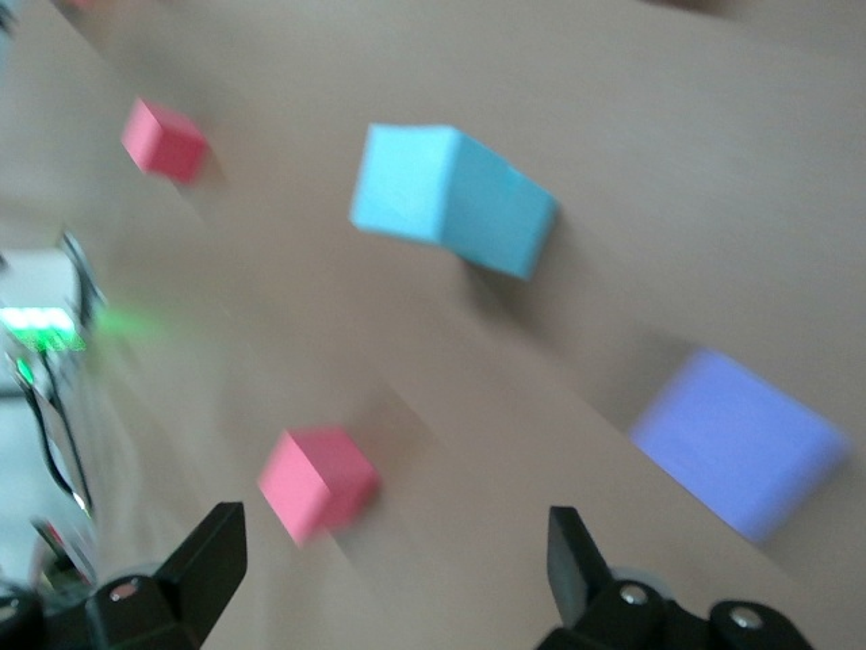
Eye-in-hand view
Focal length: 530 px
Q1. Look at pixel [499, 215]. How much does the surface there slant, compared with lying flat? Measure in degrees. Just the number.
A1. 90

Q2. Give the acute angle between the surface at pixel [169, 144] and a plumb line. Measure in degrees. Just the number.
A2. 1

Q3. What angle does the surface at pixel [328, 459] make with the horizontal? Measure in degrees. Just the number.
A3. 79

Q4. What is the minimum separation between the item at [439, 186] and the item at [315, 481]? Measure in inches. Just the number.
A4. 6.9

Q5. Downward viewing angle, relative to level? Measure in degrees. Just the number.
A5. 55

